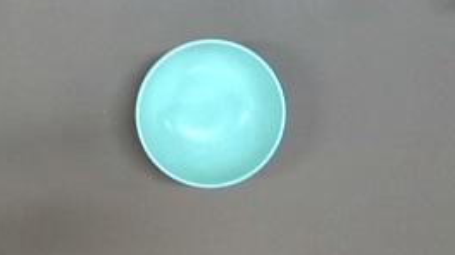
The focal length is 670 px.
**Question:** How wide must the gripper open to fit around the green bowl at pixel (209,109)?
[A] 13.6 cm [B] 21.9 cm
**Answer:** A

